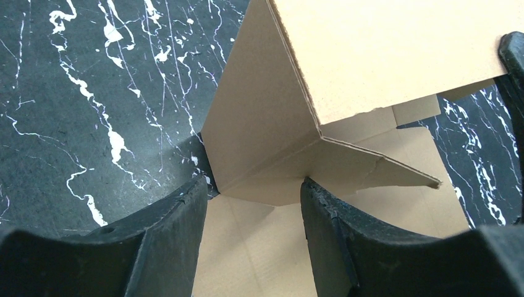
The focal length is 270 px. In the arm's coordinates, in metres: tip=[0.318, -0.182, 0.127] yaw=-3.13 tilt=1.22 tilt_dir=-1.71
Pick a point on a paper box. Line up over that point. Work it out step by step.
Paper box: at (341, 65)
Going straight down, the gripper lands at: (207, 203)
Error right in the image ≈ 0.007 m
Error up in the image ≈ 0.033 m
Image right, in the arm's axes = (cos(yaw), sin(yaw)) = (cos(-3.13), sin(-3.13)) = (-1.000, -0.012)
Image up, in the arm's axes = (-sin(yaw), cos(yaw)) = (0.012, -1.000)
Move = error right · image right + error up · image up = 0.007 · (-1.000, -0.012) + 0.033 · (0.012, -1.000) = (-0.007, -0.033) m
Target = tip + move = (0.318, -0.182) + (-0.007, -0.033) = (0.311, -0.215) m
Length of the move = √((-0.007)² + (-0.033)²) = 0.034 m
Already lined up (within 0.02 m)? 0.034 ≥ 0.02, so no
